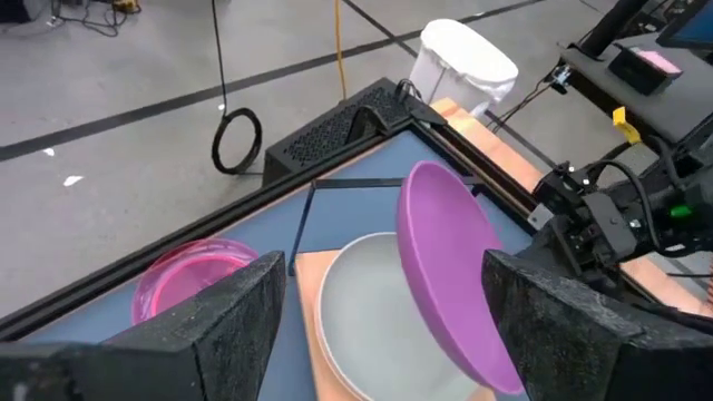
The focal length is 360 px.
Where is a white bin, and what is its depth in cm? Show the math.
Position in the image: (464, 71)
Edges: (418, 55), (514, 81)
Apparent span = √((514 - 418)² + (81 - 55)²) = 99 px
Physical span ≈ 41.7 cm
Depth = focal length × physical span / apparent span = 360 × 41.7 / 99 = 151.6 cm
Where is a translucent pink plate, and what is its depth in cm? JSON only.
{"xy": [192, 267], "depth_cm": 44.2}
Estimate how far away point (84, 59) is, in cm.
183.2
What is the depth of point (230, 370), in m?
0.069
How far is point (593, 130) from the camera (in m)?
2.671
